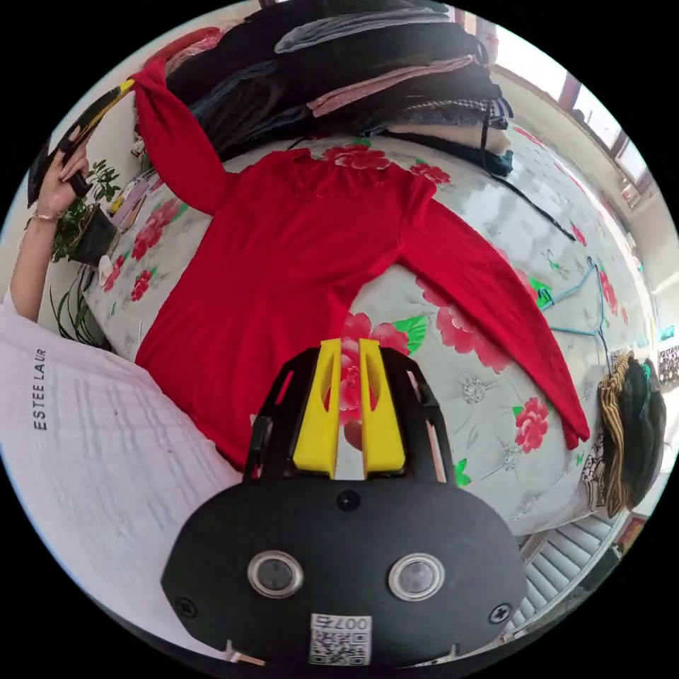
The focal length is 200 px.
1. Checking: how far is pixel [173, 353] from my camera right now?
Looks like 23.9 centimeters.
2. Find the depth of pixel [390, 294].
Pixel [390, 294] sits about 23.6 centimeters away.
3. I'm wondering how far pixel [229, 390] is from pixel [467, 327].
Estimated: 30.8 centimeters.
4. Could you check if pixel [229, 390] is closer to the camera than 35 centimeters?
yes
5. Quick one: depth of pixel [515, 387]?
Around 19.8 centimeters.
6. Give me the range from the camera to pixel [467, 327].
It's about 21.9 centimeters away.
